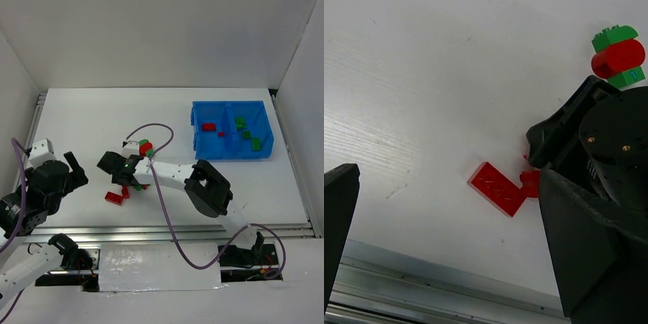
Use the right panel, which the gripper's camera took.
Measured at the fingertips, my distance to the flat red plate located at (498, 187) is 242mm.
